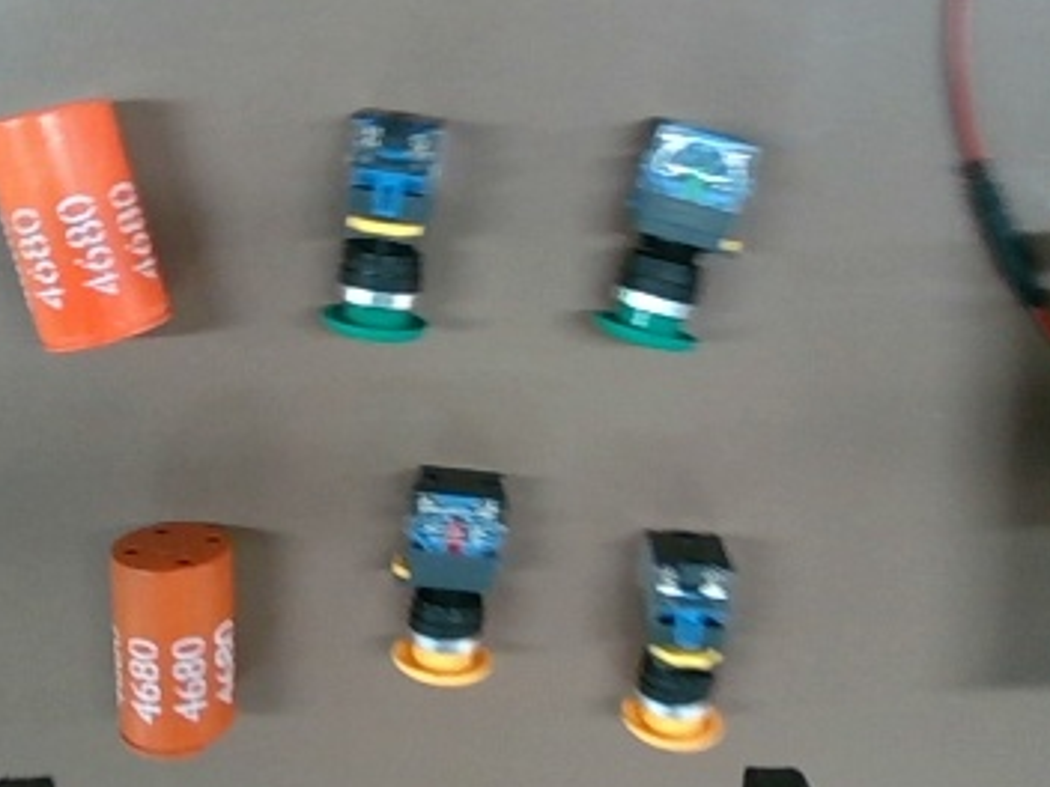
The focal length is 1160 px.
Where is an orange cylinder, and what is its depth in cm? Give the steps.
Pixel: (58, 162)
Edges: (42, 112), (108, 342)
Apparent size = sqrt((108 - 42)^2 + (342 - 112)^2) = 239 px
Real size: about 7.9 cm
Depth = focal length * real size / apparent size = 1160 * 7.9 / 239 = 38.3 cm
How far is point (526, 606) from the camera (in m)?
0.468
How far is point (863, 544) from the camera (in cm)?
45.7
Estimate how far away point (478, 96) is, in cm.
41.3
